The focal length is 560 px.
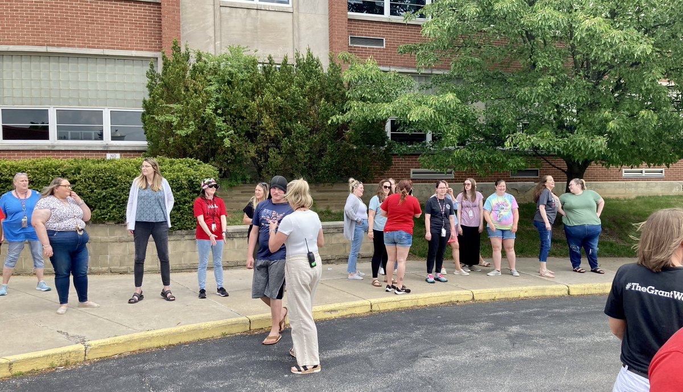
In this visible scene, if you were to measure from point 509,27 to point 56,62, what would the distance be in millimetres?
10743

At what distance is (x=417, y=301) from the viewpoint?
8.58 m

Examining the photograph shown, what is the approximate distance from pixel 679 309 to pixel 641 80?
9320 millimetres

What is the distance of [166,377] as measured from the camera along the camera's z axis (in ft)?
17.8

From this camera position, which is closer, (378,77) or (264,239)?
(264,239)

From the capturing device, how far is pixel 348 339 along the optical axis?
6.71 meters

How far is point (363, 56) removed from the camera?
16.1 m

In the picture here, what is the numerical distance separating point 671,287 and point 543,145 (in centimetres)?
843

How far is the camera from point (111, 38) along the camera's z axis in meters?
14.1

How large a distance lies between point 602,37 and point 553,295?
4798 millimetres

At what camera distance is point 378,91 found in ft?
40.2

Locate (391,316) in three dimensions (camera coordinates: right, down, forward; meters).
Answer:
(0.71, 1.69, 7.89)

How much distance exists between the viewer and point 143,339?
21.0 feet

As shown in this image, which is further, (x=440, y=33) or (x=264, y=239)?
(x=440, y=33)

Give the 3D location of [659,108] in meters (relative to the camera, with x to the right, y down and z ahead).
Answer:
(6.38, -1.75, 11.27)

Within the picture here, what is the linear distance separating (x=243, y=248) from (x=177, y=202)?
1.55m

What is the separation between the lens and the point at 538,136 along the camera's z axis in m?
11.2

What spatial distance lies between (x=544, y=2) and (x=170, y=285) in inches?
349

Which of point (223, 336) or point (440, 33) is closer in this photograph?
point (223, 336)

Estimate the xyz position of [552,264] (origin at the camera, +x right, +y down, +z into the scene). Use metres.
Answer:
(4.49, 1.47, 11.96)

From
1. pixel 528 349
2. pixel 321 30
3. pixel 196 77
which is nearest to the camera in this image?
pixel 528 349

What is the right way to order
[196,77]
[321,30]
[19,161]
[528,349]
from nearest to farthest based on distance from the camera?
[528,349]
[19,161]
[196,77]
[321,30]

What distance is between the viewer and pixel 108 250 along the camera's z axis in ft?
33.5
